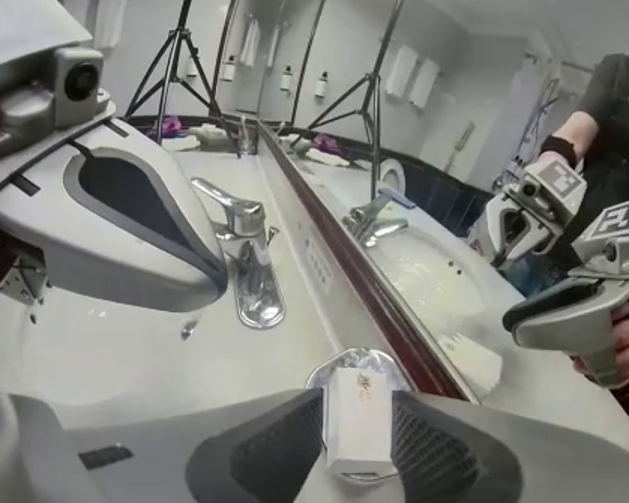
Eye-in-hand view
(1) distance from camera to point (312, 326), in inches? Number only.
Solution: 12.3
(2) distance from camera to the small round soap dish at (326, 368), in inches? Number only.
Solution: 6.9
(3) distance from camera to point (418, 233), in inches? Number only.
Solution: 27.5
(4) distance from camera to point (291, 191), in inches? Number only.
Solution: 18.4
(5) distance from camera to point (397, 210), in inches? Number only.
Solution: 31.8
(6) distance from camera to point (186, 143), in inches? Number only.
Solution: 37.2
